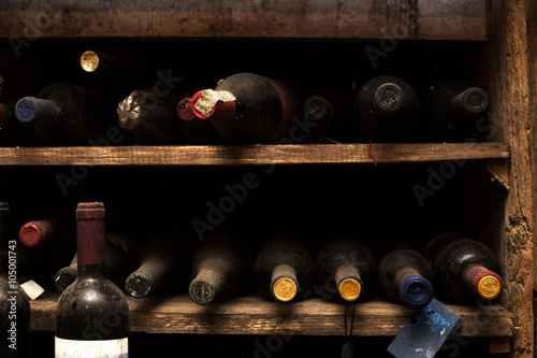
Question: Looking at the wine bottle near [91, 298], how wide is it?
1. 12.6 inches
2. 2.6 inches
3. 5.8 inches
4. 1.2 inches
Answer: 2

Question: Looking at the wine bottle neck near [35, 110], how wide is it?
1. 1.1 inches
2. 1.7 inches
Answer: 1

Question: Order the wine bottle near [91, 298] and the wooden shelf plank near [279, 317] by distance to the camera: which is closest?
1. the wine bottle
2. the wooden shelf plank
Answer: 1

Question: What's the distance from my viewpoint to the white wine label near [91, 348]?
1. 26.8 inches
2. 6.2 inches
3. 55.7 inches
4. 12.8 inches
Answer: 1

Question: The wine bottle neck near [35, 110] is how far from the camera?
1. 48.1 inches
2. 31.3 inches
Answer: 2

